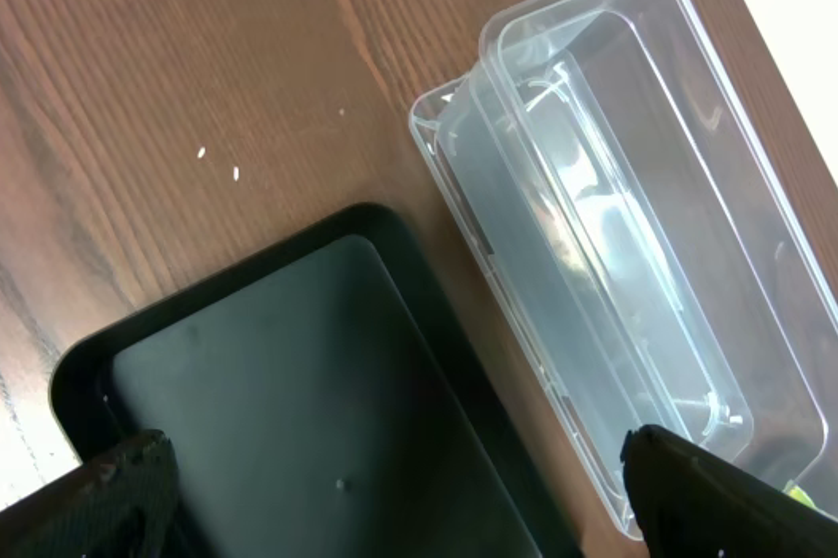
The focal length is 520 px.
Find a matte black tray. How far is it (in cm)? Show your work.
Location: (299, 368)
Edge pixels: (175, 524), (482, 371)
Size in pixels = sqrt((482 - 175)^2 + (524 - 371)^2) = 343 px
Physical size: about 18.8 cm
Distance = focal length * physical size / size in pixels = 520 * 18.8 / 343 = 28.5 cm
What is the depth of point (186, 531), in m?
0.266
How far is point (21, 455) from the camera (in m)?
0.249
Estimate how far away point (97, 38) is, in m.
0.282
